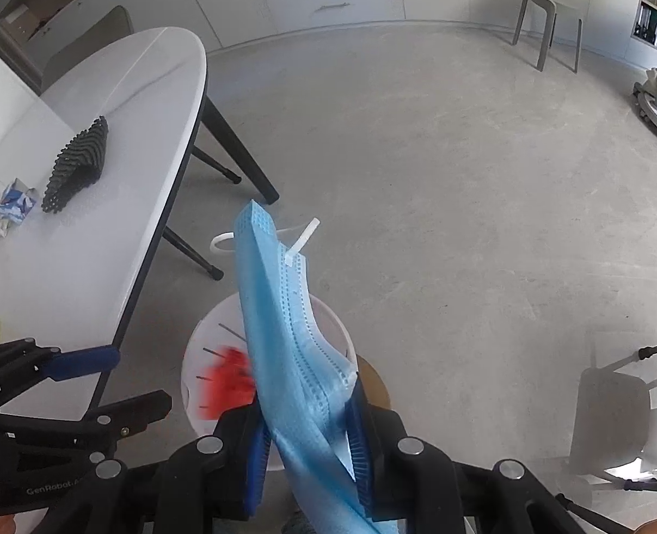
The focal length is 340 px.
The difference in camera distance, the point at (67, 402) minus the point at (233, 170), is -1.1 meters.
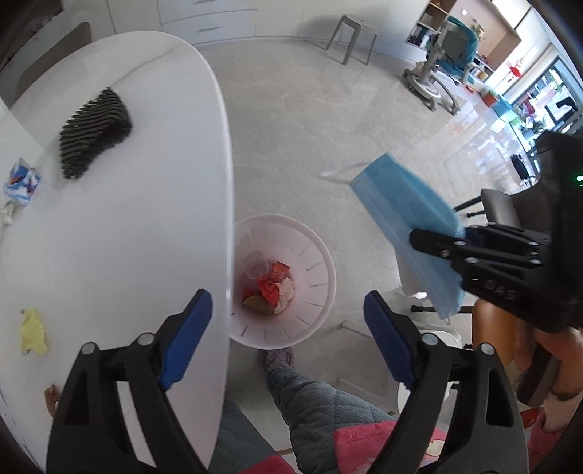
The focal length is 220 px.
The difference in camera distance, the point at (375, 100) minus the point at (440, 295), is 1.2 meters.
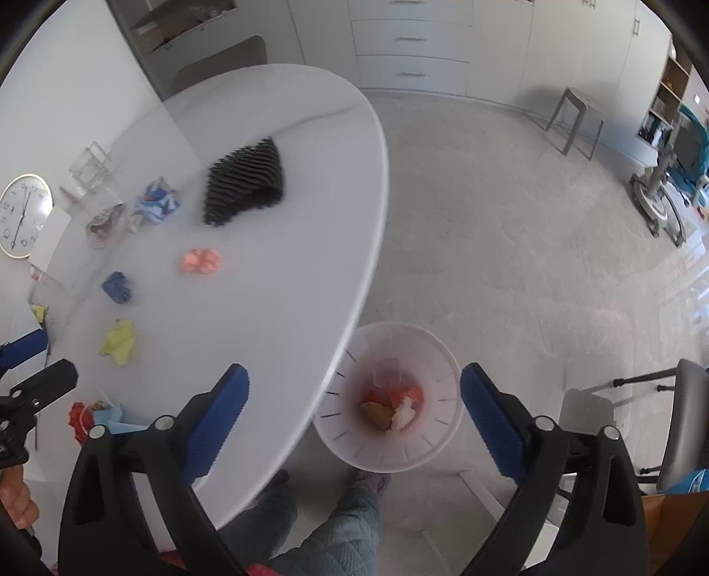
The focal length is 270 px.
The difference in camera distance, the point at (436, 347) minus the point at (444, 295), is -0.6 meters.
